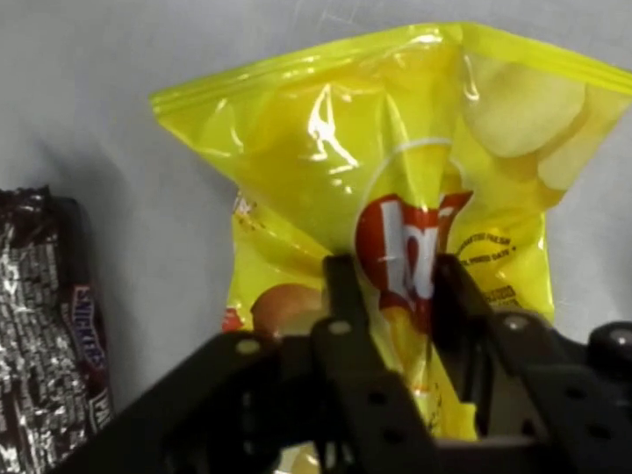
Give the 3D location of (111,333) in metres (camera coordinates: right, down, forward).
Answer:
(-0.070, 0.033, 0.216)

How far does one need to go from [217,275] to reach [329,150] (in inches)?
3.07

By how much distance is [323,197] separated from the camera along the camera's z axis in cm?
15.7

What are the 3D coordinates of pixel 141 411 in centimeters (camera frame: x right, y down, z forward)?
(-2.7, 2.7, 10.0)

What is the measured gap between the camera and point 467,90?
6.06 inches

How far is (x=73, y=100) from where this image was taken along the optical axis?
0.202 metres

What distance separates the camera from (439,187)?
0.514 feet

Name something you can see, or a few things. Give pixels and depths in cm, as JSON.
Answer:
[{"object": "yellow chip bag", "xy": [324, 139], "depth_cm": 15.3}]

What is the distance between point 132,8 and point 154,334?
10.7cm

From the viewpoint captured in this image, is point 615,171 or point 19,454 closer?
point 19,454

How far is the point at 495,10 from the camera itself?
0.202 m

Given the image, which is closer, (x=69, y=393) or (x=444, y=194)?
(x=444, y=194)

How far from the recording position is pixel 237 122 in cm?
15.2

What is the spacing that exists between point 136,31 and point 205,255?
0.248 feet

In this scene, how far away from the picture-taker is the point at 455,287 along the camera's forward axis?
0.486ft

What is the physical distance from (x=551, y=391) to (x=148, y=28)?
6.34 inches

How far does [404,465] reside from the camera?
3.24 inches
